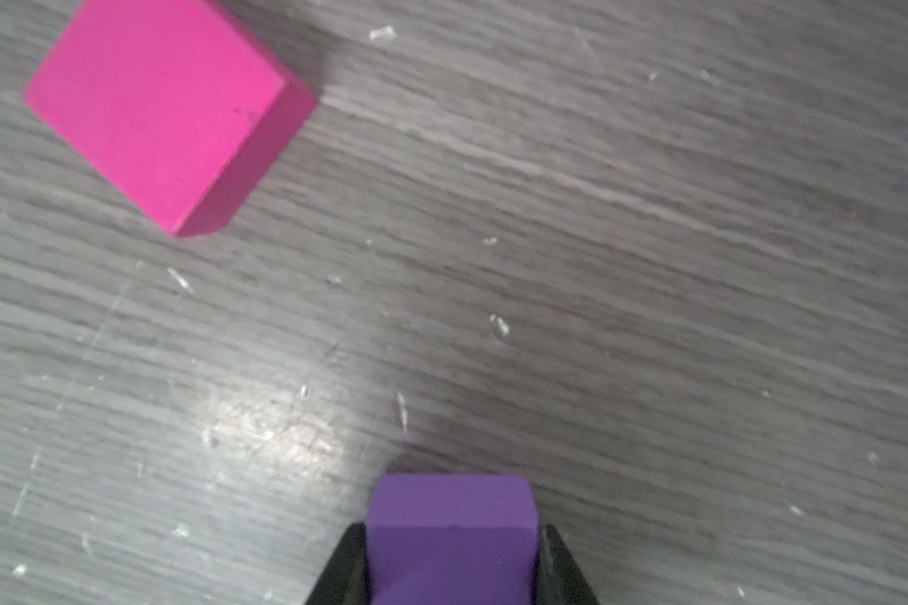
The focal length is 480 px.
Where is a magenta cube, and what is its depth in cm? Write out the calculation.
Position in the image: (156, 90)
Opposite edges: (96, 169), (233, 19)
Size in the image = √((233 − 96)² + (169 − 19)²) = 203 px
Real size ≈ 3.0 cm
Depth = focal length × real size / size in the image = 480 × 3.0 / 203 = 7.1 cm
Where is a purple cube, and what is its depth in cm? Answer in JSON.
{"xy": [450, 573], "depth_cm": 8.1}
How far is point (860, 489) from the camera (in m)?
0.093
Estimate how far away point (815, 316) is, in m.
0.088
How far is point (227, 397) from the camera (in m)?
0.094
